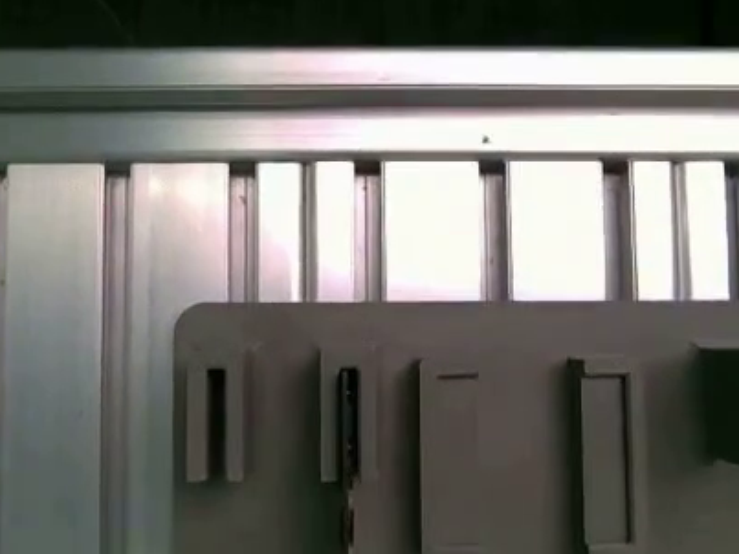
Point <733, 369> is 2.3 centimetres above the table.
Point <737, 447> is 2.3 centimetres above the table.
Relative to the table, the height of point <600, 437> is 1.6 centimetres.
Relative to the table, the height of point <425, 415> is 1.6 centimetres.
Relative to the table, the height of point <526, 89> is 0.0 centimetres.
